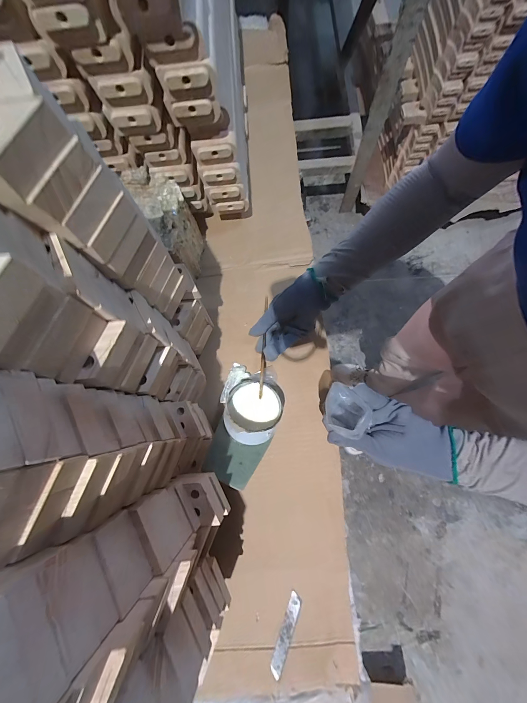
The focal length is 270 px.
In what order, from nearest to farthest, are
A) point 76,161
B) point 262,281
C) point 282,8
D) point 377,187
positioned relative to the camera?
point 76,161, point 262,281, point 282,8, point 377,187

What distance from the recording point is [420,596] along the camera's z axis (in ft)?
3.220

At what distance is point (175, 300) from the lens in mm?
315

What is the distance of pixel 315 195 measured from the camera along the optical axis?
4.557 feet

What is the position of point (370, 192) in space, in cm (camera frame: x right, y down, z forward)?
(49.2, -73.1, 124.2)

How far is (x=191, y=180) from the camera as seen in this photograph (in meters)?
0.434

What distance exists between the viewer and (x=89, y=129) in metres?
0.338

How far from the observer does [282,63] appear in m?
0.619

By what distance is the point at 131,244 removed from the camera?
22.0cm

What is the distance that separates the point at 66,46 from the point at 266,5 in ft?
2.211

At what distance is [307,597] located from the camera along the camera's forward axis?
1.241 ft

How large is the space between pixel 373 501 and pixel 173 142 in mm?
1243

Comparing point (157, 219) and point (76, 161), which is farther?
point (157, 219)

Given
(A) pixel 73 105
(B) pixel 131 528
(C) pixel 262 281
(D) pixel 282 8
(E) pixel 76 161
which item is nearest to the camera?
(E) pixel 76 161

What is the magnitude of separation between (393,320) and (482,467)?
1036mm

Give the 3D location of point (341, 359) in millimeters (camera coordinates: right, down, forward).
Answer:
(344, 36, 1189)

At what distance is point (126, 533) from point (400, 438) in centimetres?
28.6

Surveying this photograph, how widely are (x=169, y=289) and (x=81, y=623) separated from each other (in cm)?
26.0

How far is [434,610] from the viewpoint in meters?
0.970

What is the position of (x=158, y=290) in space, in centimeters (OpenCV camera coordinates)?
(-10.9, -6.3, 28.0)

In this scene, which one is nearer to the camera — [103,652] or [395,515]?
[103,652]

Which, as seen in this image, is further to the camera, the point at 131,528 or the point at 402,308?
the point at 402,308

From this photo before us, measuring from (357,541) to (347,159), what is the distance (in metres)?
1.478
